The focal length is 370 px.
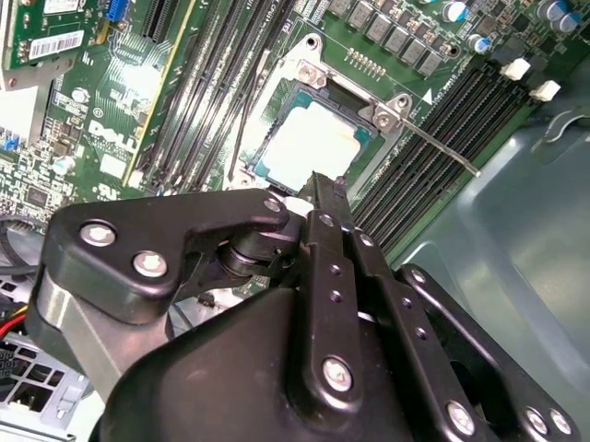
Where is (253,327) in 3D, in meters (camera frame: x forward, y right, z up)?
(0.071, -0.008, -0.021)

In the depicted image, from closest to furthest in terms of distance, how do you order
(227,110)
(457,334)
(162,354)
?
1. (162,354)
2. (457,334)
3. (227,110)

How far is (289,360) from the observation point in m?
0.068

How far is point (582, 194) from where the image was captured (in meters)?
0.153

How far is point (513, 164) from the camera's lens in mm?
197

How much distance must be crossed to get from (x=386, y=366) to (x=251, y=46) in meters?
0.157

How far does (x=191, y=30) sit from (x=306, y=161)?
0.084m

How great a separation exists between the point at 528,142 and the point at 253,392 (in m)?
0.202

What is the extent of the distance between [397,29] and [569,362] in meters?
0.152

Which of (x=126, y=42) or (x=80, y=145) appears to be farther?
(x=80, y=145)

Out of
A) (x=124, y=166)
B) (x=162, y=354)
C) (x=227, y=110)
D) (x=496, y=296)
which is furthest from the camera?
(x=124, y=166)

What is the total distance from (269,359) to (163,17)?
0.528 ft

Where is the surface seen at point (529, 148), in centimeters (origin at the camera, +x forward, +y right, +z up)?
(19.2, 12.5, 3.7)

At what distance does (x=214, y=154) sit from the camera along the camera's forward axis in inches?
8.11

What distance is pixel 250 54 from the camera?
179mm

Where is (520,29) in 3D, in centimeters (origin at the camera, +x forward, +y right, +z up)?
(17.1, 10.7, 9.0)

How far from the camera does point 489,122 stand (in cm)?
19.3

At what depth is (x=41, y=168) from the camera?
8.47 inches

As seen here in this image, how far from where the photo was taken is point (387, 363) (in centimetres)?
8.1

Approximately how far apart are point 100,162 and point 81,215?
162 millimetres

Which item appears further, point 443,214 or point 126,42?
point 443,214

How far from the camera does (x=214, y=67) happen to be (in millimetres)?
181

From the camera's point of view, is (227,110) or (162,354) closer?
(162,354)
